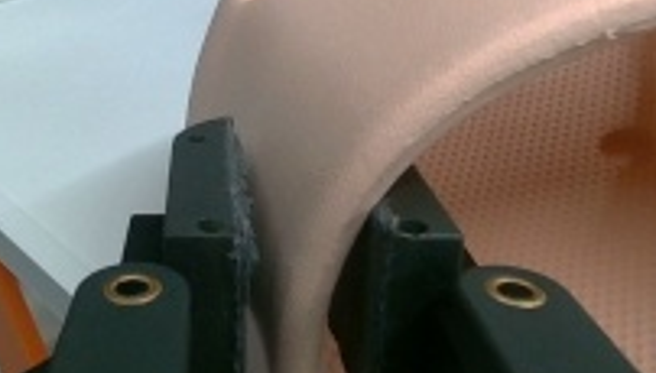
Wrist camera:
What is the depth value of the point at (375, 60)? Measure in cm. 8.7 cm
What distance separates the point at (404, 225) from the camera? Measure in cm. 7.8 cm
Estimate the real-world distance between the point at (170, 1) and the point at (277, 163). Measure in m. 0.247 m
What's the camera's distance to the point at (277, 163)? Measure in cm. 9.2 cm
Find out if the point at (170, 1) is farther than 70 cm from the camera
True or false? False
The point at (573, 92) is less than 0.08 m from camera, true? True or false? False
